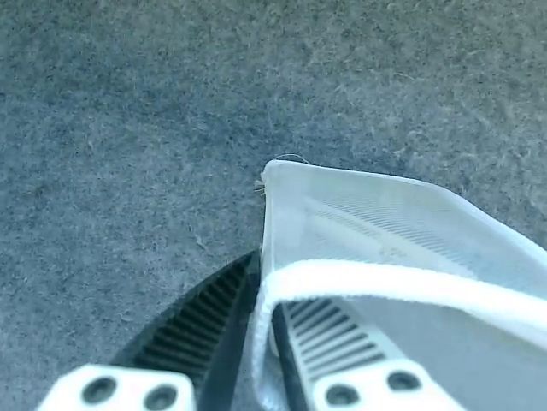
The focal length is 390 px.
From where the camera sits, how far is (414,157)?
28.8cm

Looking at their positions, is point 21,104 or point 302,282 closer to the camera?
point 302,282

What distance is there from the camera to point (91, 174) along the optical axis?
28.8 cm

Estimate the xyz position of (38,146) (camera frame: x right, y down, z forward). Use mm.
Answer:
(-176, -45, 289)

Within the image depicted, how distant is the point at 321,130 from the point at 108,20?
0.593 feet

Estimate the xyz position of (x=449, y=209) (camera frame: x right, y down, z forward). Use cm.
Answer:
(12.1, 0.1, 26.8)

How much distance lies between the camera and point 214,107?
0.948 feet

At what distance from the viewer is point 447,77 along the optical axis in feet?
0.952

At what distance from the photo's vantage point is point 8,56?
29.1 centimetres

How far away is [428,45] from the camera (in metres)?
0.291

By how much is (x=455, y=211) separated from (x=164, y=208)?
20.8 cm

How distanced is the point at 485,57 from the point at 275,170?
18.0 cm

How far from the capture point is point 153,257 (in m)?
0.286

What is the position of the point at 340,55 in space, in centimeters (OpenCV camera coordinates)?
(5.0, -11.4, 29.0)

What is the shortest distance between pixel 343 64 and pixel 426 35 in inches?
2.63

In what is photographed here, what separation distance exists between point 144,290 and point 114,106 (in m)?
0.138

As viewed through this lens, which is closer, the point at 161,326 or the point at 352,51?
the point at 161,326

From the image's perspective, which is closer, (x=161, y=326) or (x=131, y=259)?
(x=161, y=326)

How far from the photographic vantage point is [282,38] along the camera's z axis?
0.954 feet

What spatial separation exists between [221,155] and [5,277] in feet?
0.604

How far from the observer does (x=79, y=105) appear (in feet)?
0.949
